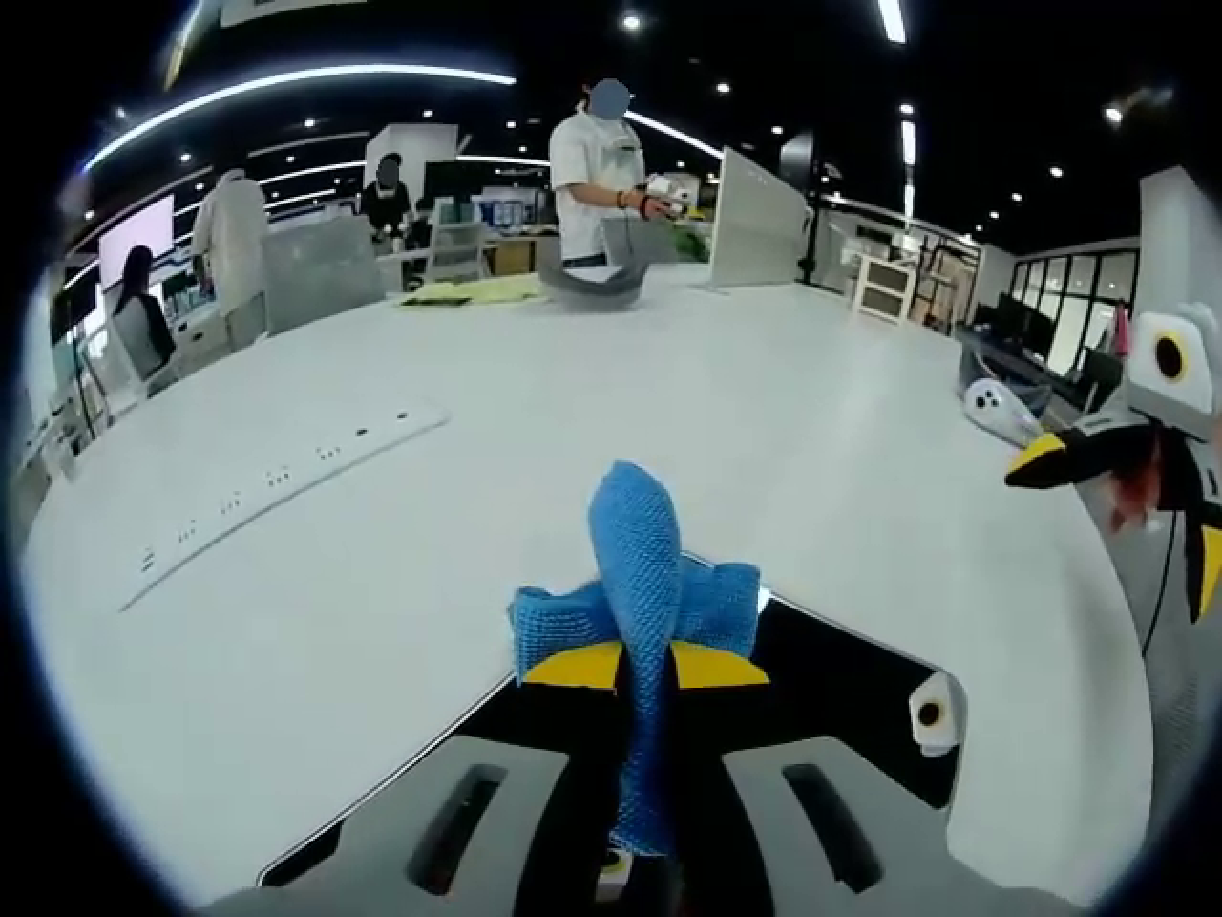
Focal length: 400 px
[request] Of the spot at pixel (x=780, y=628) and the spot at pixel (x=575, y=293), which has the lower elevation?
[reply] It's the spot at pixel (x=780, y=628).
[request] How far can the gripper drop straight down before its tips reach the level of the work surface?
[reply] The drop is 2.1 cm.
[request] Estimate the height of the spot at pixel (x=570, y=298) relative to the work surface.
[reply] It's 2.1 cm up.
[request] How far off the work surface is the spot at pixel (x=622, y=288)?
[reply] Its height is 3.6 cm.
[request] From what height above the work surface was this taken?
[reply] The camera is at 13.2 cm.
